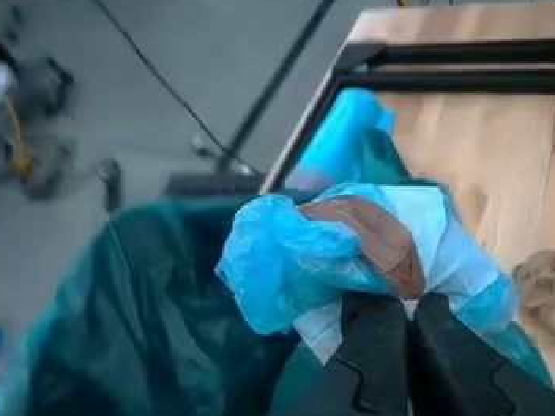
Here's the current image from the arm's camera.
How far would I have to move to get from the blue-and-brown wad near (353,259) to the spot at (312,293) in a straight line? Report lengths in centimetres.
1.4 cm
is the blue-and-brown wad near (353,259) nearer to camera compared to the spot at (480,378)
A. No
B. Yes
A
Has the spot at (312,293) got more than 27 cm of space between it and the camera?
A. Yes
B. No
B
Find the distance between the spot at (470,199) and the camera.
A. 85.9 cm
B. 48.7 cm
B
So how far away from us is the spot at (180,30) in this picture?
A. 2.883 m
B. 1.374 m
A
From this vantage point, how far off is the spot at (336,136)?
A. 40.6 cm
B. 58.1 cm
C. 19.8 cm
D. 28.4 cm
B
